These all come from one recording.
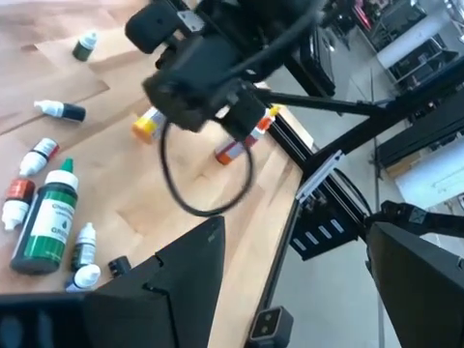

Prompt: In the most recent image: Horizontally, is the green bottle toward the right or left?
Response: left

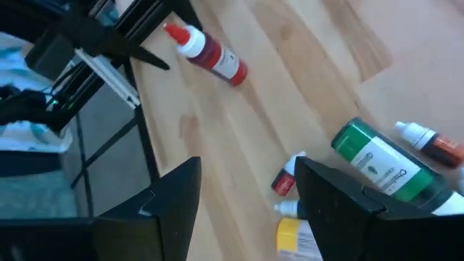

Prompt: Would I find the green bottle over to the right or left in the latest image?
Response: right

